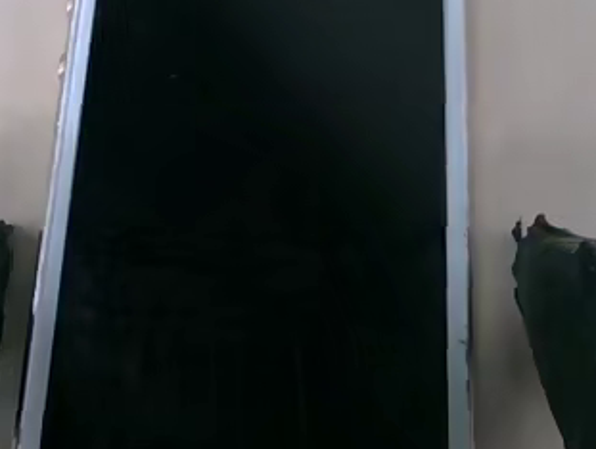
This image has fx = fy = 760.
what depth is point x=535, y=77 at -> 0.118 m
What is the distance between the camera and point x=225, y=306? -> 0.094 m
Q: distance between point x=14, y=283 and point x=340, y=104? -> 0.050 m
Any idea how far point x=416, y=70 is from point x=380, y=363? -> 0.041 m
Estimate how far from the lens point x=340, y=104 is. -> 0.105 m
